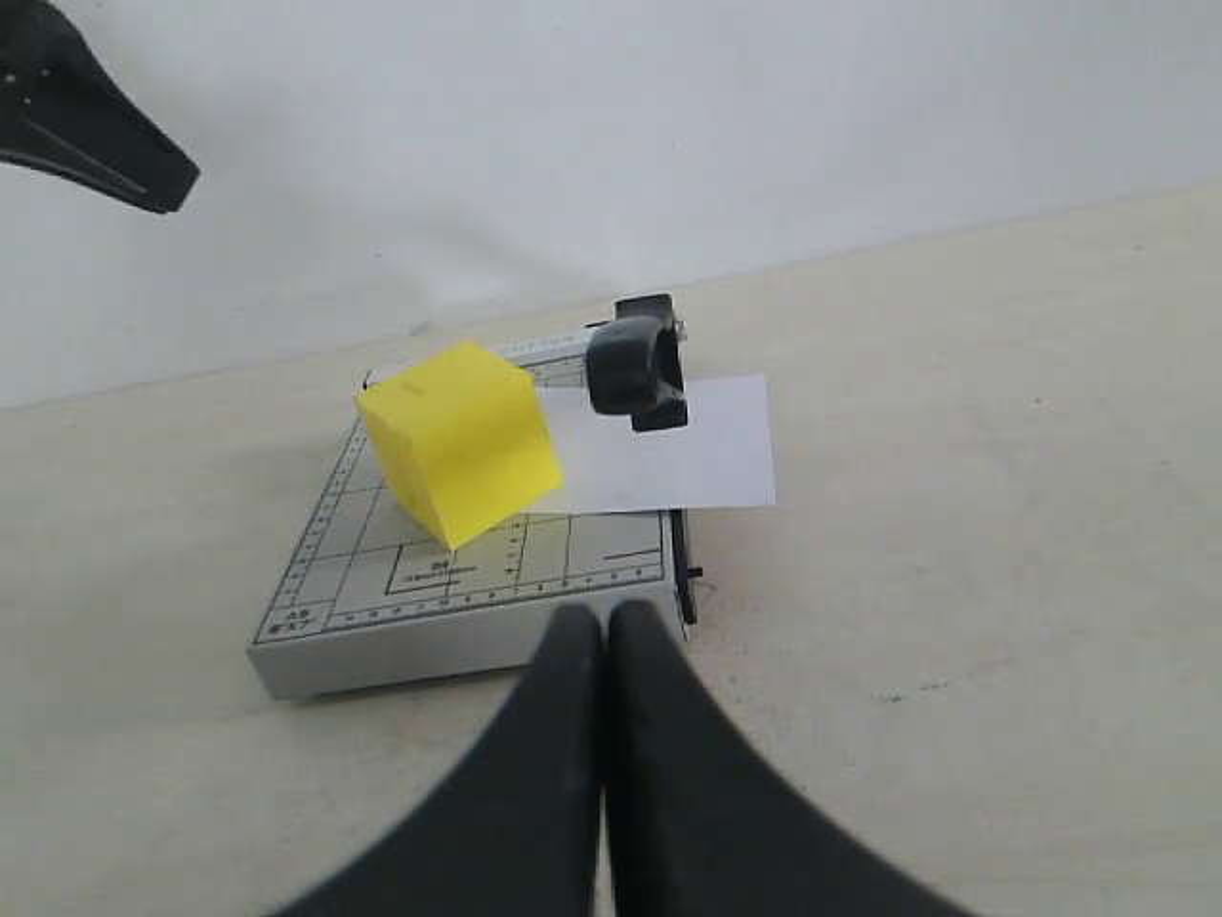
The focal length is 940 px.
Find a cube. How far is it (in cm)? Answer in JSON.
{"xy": [455, 425], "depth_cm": 38.9}
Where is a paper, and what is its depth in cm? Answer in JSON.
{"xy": [707, 463], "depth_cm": 42.1}
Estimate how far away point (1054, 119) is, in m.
0.613
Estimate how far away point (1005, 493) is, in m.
0.418
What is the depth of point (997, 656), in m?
0.345
